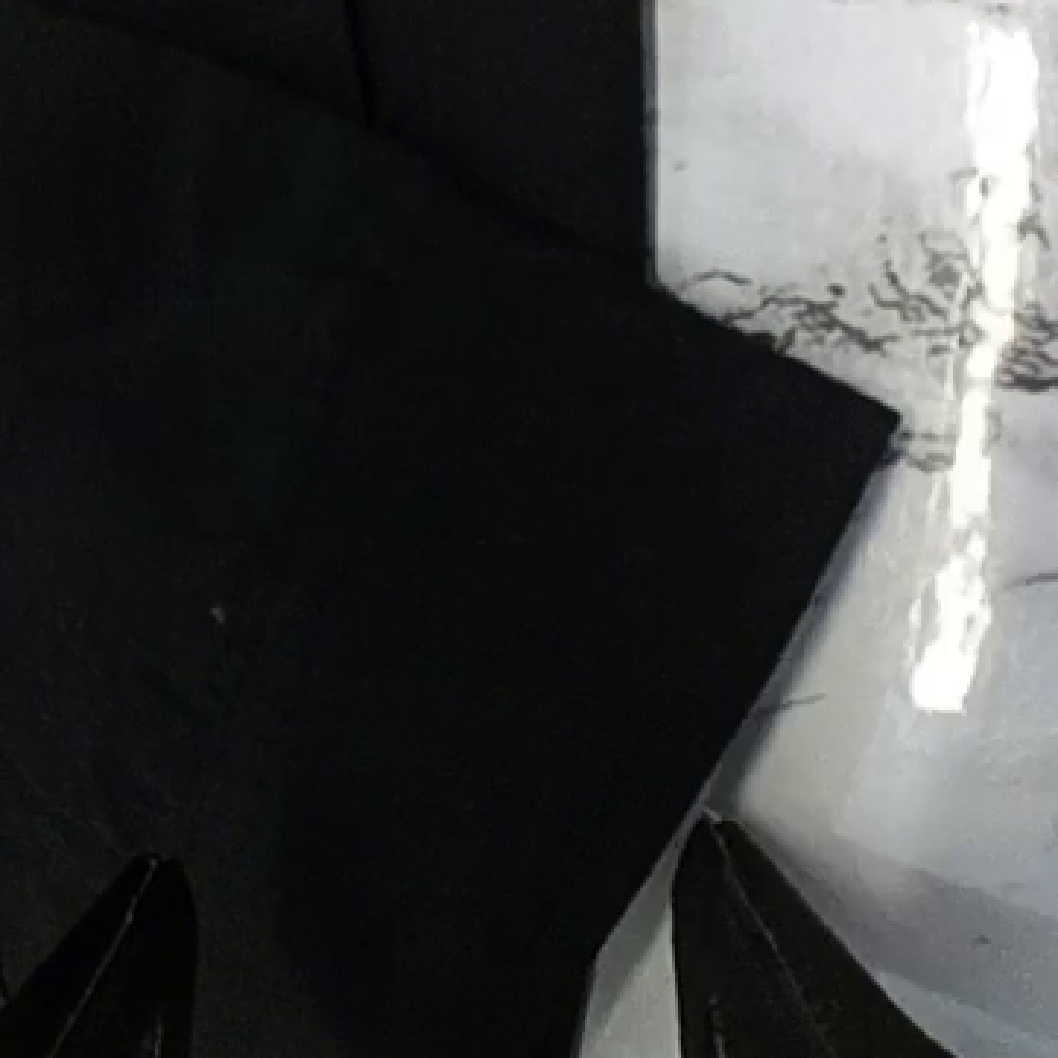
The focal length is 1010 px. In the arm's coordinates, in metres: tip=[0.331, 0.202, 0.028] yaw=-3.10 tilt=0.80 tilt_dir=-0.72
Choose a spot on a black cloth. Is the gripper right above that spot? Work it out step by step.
Black cloth: pixel (217, 451)
Going straight down, the gripper lands at: (503, 860)
Offset right in the image ≈ -0.040 m
Offset up in the image ≈ 0.047 m
Image right, in the arm's axes = (cos(yaw), sin(yaw)) = (cos(-3.10), sin(-3.10)) = (-0.999, -0.042)
Image up, in the arm's axes = (-sin(yaw), cos(yaw)) = (0.042, -0.999)
Move = offset right · image right + offset up · image up = -0.040 · (-0.999, -0.042) + 0.047 · (0.042, -0.999) = (0.042, -0.045) m
New position = tip + move = (0.331, 0.202) + (0.042, -0.045) = (0.373, 0.157) m
Distance to move = √(0.042² + (-0.045)²) = 0.062 m
Lined up (within 0.02 m)? 0.062 ≥ 0.02, so no
